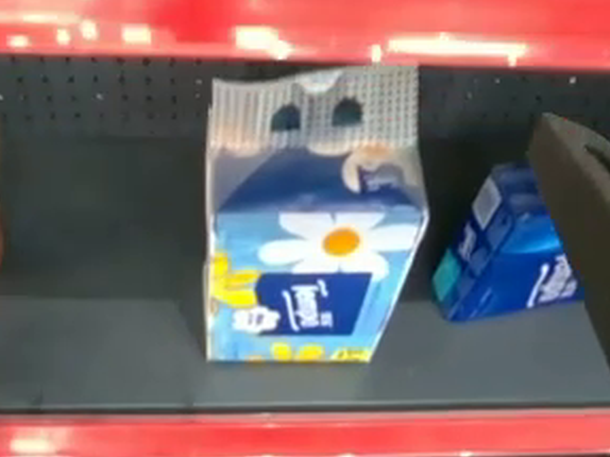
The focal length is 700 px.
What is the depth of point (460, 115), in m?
0.728
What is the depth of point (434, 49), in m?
0.243
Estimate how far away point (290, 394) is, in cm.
56.9
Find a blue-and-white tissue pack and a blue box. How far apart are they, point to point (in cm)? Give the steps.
Blue-and-white tissue pack: at (317, 202), depth ≈ 43.6 cm
Blue box: at (504, 273), depth ≈ 55.3 cm
Gap in the image plane ≈ 17.7 cm
Depth gap = 55.3 − 43.6 = 11.7 cm
Straight-line distance = √(gap in the image plane² + depth gap²) = √(17.7² + 11.7²) = 21.2 cm
